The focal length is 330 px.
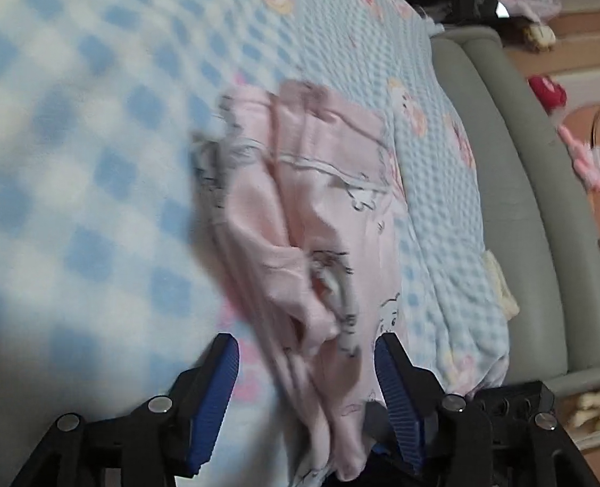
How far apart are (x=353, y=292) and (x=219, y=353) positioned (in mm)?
54

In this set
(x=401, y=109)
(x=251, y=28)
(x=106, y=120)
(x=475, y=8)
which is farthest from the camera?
(x=475, y=8)

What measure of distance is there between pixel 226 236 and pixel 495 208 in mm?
936

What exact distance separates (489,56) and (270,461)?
161.1cm

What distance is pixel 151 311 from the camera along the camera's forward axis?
0.10 meters

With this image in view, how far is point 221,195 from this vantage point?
0.421 ft

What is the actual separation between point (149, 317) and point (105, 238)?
0.097 feet

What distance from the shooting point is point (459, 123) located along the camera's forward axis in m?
0.94

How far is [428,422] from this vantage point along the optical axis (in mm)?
70

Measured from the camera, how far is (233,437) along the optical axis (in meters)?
0.11

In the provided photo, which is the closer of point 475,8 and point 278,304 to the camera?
point 278,304

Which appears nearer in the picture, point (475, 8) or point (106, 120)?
point (106, 120)

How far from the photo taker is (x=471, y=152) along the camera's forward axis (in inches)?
35.90

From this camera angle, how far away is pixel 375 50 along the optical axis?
2.061 ft

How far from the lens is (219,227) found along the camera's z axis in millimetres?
127

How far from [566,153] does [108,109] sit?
49.74 inches

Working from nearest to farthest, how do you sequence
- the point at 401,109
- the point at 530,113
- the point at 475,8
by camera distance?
the point at 401,109, the point at 530,113, the point at 475,8

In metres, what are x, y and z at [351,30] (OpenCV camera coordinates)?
(0.105, -0.446, 0.574)

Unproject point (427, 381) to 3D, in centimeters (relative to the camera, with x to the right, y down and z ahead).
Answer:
(3.8, 4.1, 8.6)

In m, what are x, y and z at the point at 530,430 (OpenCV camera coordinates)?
(0.059, 0.048, 0.058)

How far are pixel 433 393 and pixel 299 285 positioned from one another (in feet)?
0.20

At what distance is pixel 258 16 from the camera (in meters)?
0.23

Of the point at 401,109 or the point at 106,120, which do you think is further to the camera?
the point at 401,109
